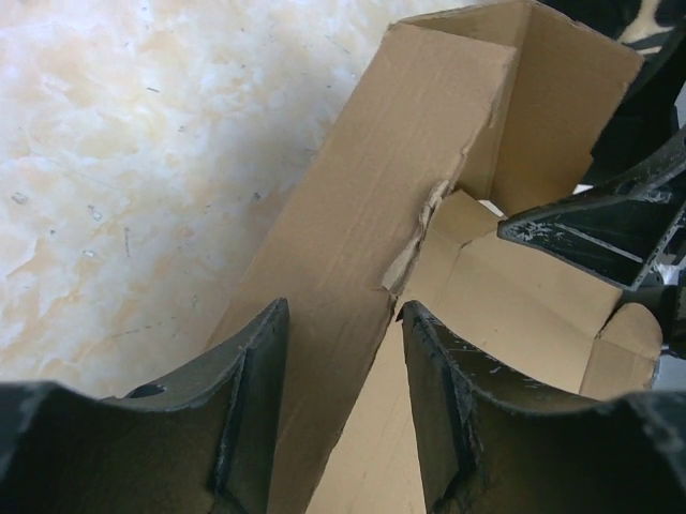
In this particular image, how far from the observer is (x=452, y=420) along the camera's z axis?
80 mm

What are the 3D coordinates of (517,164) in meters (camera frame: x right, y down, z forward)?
(0.118, -0.065, 0.291)

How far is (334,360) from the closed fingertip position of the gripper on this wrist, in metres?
0.019

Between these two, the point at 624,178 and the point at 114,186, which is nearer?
the point at 624,178

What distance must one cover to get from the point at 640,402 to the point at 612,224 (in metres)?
0.212

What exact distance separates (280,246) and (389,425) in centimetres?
20.9

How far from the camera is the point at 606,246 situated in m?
0.223

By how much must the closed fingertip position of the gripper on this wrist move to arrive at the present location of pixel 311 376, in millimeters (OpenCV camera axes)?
(-14, 23, 1)

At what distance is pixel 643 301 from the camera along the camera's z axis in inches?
16.13

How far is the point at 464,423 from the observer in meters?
0.073

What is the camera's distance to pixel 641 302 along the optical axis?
16.16 inches

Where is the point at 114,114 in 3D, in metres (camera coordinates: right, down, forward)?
(-0.150, -0.092, 0.265)

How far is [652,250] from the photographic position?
0.208m

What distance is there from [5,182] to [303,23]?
236 mm

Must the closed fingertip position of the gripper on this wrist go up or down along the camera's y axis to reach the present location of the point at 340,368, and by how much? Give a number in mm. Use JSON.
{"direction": "down", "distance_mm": 21}

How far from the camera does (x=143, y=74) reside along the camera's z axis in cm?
27.5

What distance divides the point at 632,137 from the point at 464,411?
0.250 m

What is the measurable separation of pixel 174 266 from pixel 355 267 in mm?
157

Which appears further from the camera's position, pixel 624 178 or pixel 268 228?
pixel 268 228

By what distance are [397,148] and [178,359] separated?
0.636ft

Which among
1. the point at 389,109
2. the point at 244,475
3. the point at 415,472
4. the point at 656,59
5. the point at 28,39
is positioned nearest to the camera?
the point at 244,475

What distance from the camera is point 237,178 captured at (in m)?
0.298

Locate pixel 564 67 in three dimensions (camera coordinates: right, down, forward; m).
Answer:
(0.116, -0.102, 0.222)

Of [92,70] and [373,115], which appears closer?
[373,115]

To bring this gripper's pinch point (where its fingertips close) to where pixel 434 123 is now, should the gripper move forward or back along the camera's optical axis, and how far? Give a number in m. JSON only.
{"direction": "forward", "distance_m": 0.036}

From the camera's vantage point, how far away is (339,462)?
30.8 cm

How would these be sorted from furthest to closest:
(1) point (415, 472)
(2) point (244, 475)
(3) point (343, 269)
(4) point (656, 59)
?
1. (1) point (415, 472)
2. (4) point (656, 59)
3. (3) point (343, 269)
4. (2) point (244, 475)
